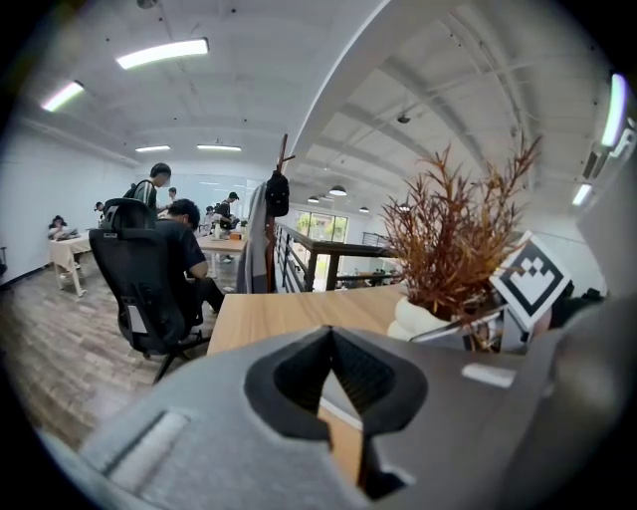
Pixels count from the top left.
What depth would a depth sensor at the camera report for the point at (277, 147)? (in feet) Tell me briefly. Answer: 13 ft, roughly.
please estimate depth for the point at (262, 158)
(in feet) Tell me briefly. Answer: Estimated at 14 ft.
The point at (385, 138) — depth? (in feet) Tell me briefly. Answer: That's 11 ft.
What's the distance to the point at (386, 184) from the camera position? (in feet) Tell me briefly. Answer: Approximately 20 ft.
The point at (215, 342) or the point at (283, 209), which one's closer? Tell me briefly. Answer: The point at (215, 342) is nearer.
